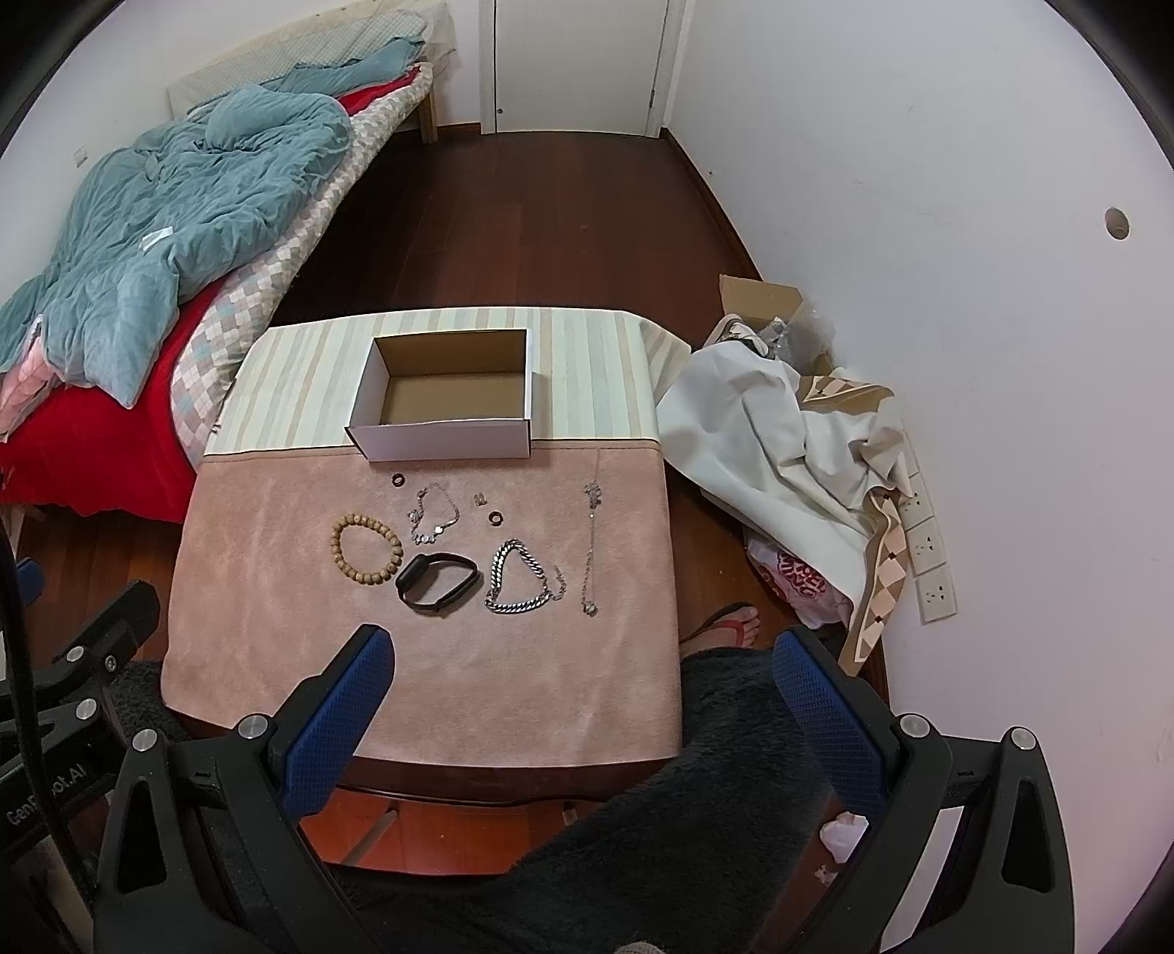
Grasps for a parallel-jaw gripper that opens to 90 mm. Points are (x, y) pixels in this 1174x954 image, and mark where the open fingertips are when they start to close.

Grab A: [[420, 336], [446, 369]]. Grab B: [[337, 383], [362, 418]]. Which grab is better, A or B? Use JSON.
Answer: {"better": "A", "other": "finger_hits_object"}

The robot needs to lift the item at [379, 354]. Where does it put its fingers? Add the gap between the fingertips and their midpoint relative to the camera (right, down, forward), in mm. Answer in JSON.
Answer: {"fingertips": [[507, 414], [550, 429]], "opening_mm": 46, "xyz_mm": [-54, -77, 438]}

